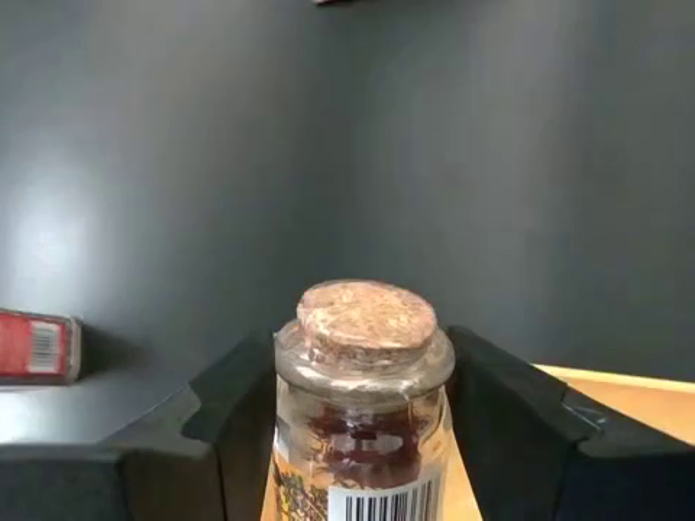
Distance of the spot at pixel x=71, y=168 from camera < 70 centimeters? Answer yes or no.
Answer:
yes
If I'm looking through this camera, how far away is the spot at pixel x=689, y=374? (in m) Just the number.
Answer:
0.211
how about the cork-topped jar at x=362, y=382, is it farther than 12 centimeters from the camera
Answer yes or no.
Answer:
no
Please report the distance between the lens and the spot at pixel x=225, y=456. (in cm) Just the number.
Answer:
6.2
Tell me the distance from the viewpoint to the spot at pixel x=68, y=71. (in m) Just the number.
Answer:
0.367
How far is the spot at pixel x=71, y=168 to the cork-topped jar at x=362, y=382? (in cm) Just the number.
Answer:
34.4
